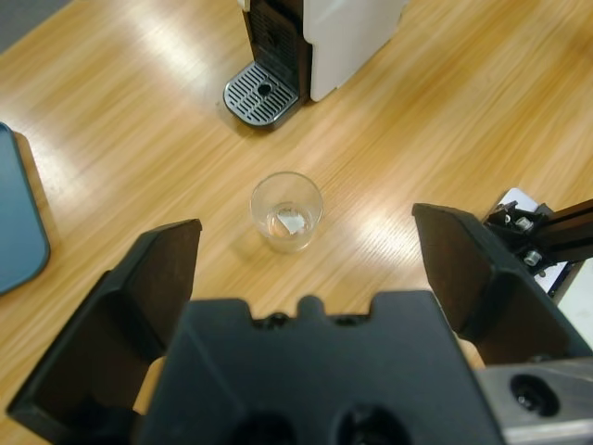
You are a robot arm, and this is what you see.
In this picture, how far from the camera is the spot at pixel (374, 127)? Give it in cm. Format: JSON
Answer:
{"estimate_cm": 37.9}
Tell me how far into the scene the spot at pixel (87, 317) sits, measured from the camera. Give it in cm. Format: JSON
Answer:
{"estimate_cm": 6.6}
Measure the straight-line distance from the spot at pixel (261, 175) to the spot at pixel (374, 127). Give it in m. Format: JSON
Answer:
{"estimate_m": 0.170}
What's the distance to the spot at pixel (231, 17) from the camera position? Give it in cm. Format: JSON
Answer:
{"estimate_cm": 41.2}
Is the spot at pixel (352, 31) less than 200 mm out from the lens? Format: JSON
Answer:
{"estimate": false}
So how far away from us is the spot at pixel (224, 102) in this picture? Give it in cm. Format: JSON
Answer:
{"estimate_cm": 35.7}
